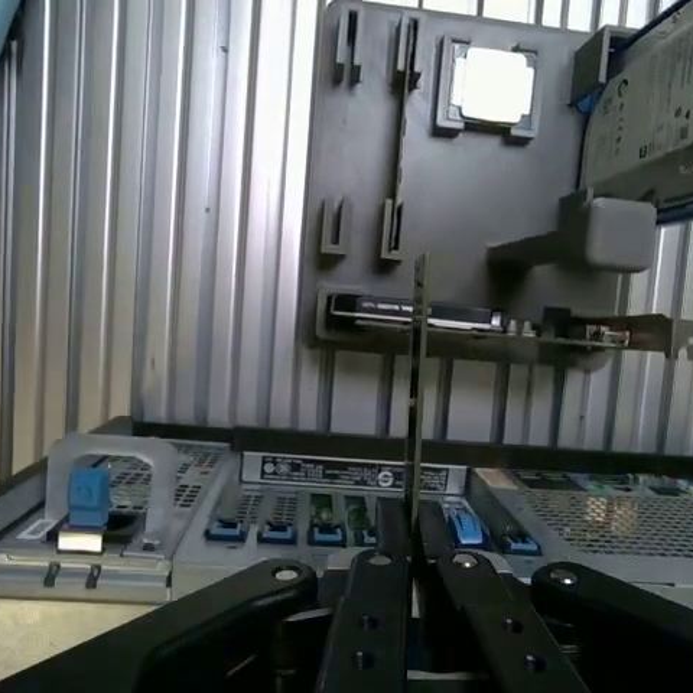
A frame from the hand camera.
For the square silver processor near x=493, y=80, the stationary target, which direction must the grey holder near x=75, y=446 be moved horizontally in the image?
right
To put the grey holder near x=75, y=446 at the square silver processor, which way in the frame must it move? Answer with up or down.
up
Does the square silver processor measure more than 10 cm in width?
nope
To get to the square silver processor, which way along the depth axis does the grey holder near x=75, y=446 move, closer to the camera or farther from it?
farther
